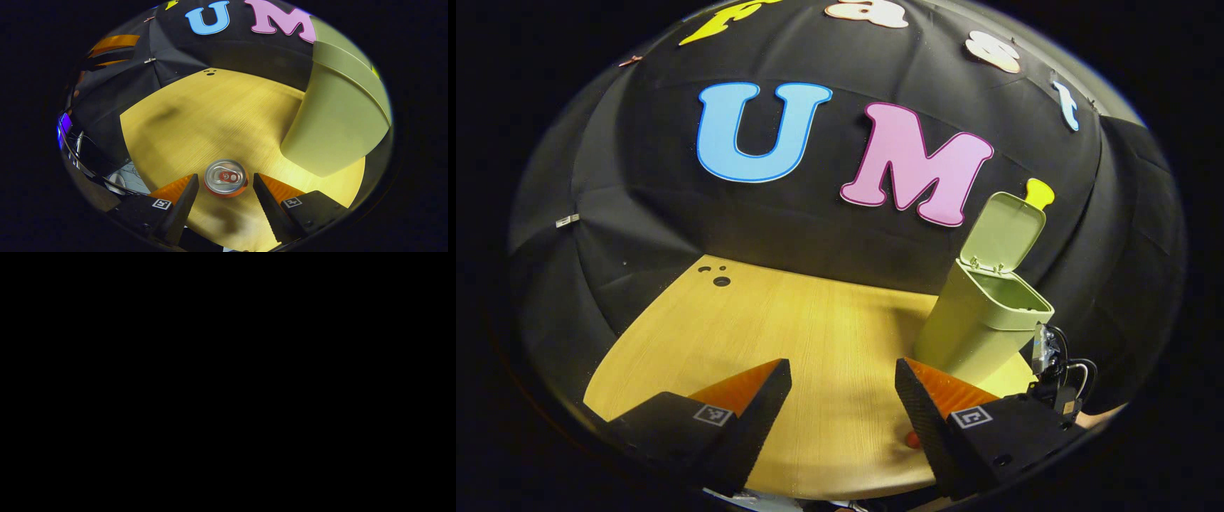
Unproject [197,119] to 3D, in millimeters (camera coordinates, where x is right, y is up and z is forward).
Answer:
(-80, 39, 334)

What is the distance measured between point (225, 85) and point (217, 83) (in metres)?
0.046

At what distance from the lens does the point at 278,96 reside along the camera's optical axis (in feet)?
1.330

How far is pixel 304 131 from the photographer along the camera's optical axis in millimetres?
152

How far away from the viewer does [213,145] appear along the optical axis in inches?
10.26

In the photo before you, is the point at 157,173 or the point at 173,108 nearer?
the point at 157,173

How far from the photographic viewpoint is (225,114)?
342 mm

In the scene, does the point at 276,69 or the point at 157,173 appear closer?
the point at 157,173

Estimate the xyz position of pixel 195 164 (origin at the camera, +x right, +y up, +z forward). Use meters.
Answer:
(-0.060, -0.083, 0.229)

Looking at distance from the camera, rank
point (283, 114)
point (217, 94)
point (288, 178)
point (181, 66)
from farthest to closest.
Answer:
point (181, 66) → point (217, 94) → point (283, 114) → point (288, 178)

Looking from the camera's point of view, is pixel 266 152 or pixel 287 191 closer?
pixel 287 191

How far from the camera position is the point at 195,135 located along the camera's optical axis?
0.937ft

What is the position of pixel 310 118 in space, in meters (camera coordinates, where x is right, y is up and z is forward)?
(0.128, 0.020, 0.131)

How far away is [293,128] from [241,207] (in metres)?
0.192

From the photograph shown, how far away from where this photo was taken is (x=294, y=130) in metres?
0.176

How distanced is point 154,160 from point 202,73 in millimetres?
638

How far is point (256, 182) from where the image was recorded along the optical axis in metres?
0.132

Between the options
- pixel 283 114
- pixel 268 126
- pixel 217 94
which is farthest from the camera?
pixel 217 94

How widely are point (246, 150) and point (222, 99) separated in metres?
0.241

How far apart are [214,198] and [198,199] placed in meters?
0.029

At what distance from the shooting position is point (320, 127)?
12.3 cm

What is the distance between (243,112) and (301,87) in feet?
1.279

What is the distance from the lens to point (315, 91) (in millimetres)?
103
